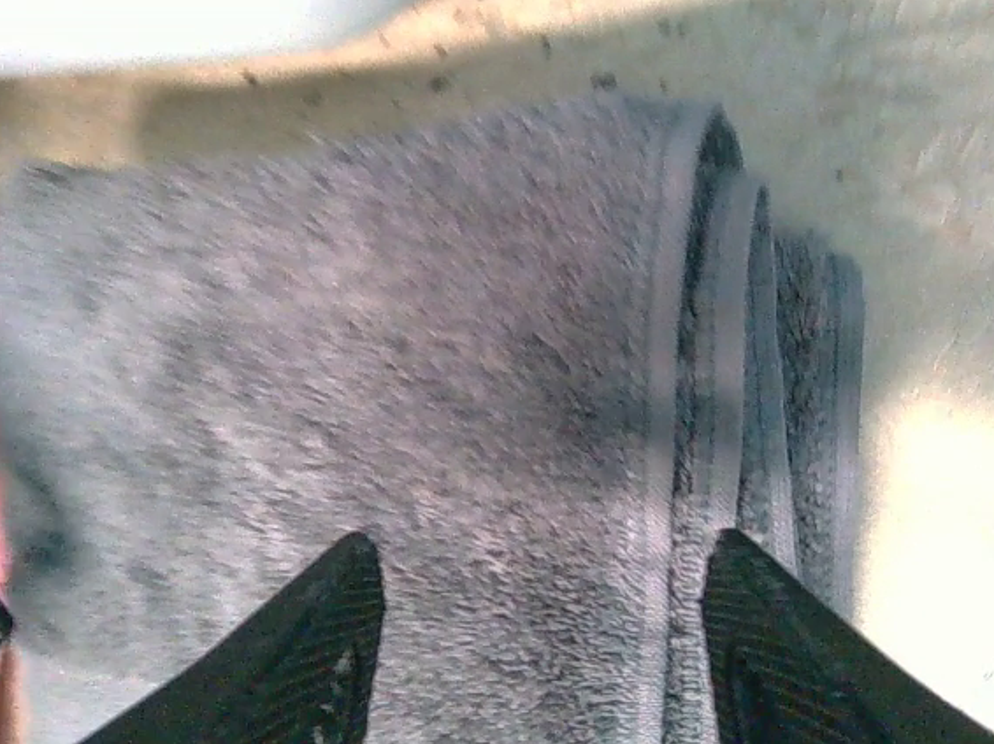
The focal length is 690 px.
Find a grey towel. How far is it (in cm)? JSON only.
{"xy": [490, 344], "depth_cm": 12.4}
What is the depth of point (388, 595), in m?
0.135
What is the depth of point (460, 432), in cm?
12.9
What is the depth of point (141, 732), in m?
0.052
